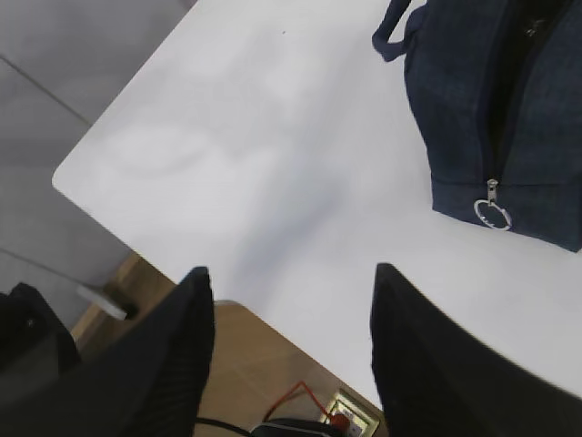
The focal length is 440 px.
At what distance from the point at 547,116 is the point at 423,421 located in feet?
0.756

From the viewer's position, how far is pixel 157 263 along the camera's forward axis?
54.7 centimetres

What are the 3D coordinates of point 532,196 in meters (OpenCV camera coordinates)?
(0.171, -0.004, 0.322)

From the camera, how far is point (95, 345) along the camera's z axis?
1598mm

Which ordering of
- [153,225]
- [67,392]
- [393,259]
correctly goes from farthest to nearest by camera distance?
[153,225], [393,259], [67,392]

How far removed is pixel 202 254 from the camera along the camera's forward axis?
52.5cm

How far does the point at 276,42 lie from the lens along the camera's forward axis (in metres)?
0.659

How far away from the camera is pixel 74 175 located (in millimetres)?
709

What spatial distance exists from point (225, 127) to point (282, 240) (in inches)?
8.26

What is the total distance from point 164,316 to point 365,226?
37.6 centimetres

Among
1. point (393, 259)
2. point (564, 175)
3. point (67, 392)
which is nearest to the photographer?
point (67, 392)

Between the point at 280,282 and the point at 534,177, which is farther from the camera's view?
the point at 280,282

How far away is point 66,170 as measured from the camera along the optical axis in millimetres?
724

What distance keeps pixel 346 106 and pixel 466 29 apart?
0.929 feet

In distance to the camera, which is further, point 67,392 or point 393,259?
point 393,259

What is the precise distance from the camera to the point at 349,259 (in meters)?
0.444

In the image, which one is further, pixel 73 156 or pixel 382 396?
pixel 73 156

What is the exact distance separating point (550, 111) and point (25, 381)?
57.2cm

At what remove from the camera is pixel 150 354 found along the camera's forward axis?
0.253 feet

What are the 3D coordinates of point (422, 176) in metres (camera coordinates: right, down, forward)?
(0.131, -0.026, 0.452)

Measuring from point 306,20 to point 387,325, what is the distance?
2.060 feet

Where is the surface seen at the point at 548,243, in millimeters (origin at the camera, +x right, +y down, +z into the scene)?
(212, 35, 374)

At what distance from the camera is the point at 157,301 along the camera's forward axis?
5.153 feet
